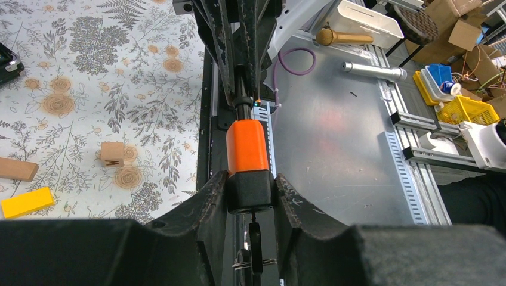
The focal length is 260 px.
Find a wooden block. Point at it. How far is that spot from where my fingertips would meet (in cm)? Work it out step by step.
Where the fingertips would meet: pixel (250, 178), depth: about 14.9 cm
Wooden block: pixel (30, 202), depth: about 33.8 cm
Forward = object depth - fingertip depth = 33.8 - 14.9 = 18.9 cm
Right of the fingertips: about -29.5 cm
Down from the fingertips: about 5.7 cm
Straight-line distance = sqrt(forward^2 + right^2 + down^2) = sqrt(18.9^2 + (-29.5)^2 + 5.7^2) = 35.5 cm
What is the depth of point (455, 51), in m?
2.66
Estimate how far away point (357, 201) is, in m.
0.54
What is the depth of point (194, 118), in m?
0.50
